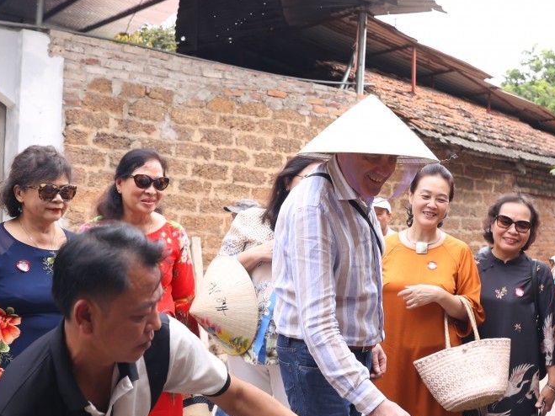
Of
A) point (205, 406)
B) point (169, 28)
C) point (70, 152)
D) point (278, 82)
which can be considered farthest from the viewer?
point (169, 28)

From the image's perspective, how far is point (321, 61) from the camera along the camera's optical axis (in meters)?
9.30

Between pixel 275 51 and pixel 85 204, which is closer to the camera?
pixel 85 204

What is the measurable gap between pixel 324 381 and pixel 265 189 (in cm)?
503

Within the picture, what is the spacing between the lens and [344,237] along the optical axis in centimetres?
271

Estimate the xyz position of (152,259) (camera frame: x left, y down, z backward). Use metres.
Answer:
(0.30, 0.13, -1.74)

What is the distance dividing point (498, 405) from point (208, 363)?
2156mm

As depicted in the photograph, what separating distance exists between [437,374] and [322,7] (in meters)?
5.61

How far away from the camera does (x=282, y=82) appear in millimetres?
7769

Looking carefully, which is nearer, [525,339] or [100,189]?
[525,339]

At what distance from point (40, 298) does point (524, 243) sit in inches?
98.8

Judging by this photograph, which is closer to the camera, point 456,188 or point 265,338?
point 265,338

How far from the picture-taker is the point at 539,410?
12.2 feet

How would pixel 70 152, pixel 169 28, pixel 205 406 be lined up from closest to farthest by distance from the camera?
pixel 205 406, pixel 70 152, pixel 169 28

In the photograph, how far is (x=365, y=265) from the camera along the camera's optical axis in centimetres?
281

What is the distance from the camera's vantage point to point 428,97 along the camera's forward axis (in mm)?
10713

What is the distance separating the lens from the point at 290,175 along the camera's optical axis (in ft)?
13.2

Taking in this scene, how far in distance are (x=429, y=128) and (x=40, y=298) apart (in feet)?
21.0

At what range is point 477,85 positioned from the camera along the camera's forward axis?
39.1 feet

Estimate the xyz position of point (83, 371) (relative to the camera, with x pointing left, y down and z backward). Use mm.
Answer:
(490, 419, -1817)

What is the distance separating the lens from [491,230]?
391cm

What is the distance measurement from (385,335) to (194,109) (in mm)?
4157

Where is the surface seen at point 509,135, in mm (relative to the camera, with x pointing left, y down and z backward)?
(-3786, -1189, -11030)
